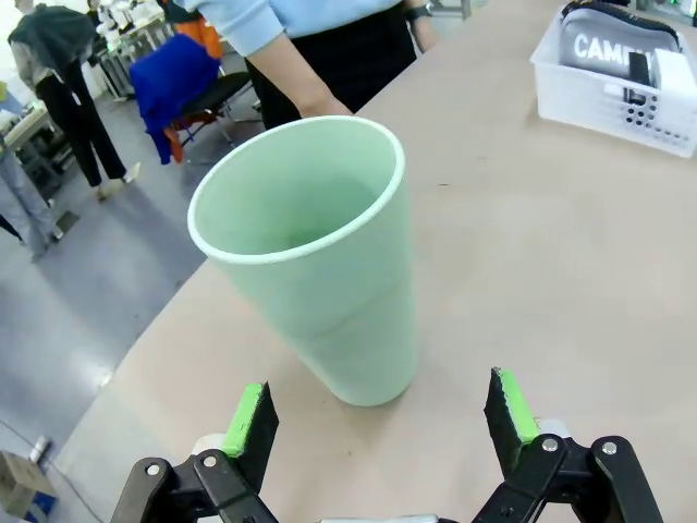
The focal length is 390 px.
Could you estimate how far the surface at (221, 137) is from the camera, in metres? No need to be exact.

That's 2.36 m.

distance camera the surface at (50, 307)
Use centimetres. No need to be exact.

It's 178 cm away.

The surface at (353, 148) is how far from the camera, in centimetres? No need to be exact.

17 cm.

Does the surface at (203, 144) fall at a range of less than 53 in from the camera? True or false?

False

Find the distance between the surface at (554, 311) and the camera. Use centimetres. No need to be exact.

Roughly 25 cm.

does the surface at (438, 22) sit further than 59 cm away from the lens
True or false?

True

